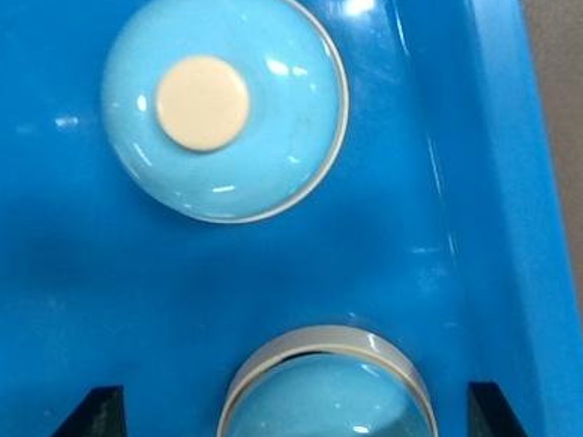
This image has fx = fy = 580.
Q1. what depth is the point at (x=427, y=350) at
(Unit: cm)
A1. 17.3

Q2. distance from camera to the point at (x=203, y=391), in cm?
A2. 18.2

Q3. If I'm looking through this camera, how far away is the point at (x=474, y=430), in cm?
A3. 14.3

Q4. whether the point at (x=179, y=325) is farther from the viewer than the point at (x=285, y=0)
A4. yes

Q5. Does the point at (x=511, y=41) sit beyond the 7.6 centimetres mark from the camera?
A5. yes

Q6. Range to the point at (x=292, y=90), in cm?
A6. 13.0

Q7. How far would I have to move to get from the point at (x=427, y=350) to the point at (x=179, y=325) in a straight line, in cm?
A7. 7.5

